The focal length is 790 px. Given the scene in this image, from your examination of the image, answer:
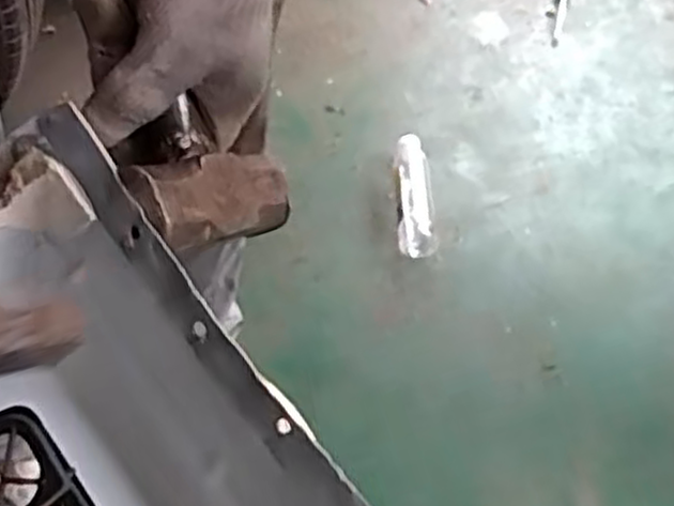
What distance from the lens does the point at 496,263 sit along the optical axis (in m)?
1.144

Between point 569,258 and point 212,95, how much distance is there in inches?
34.82

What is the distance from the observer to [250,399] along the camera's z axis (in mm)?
304

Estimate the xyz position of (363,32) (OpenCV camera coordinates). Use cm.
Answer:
(4.7, -40.7, 141.8)

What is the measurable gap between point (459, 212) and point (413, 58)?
14.09 inches

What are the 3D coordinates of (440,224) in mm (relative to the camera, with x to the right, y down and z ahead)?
(144, -48, 1173)

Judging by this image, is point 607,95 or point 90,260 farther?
point 607,95

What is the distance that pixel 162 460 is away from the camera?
328 mm

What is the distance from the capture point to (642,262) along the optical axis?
1168 mm

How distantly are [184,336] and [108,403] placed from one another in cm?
5.3

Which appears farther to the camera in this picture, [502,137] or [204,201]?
[502,137]

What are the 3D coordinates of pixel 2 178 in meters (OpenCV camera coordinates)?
(-0.149, -0.033, 0.335)

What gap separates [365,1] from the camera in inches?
59.08

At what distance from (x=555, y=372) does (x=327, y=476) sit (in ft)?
2.621

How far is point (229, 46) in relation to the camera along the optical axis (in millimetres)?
337

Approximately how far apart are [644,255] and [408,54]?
0.519 meters

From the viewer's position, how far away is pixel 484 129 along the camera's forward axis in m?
1.310

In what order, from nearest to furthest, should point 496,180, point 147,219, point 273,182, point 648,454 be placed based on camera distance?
point 147,219, point 273,182, point 648,454, point 496,180

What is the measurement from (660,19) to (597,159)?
0.444 meters

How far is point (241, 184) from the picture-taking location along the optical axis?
37.0 centimetres

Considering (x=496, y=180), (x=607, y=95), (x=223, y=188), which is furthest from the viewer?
(x=607, y=95)

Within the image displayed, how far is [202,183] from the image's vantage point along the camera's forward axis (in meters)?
0.344

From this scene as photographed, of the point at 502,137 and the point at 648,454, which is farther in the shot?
the point at 502,137
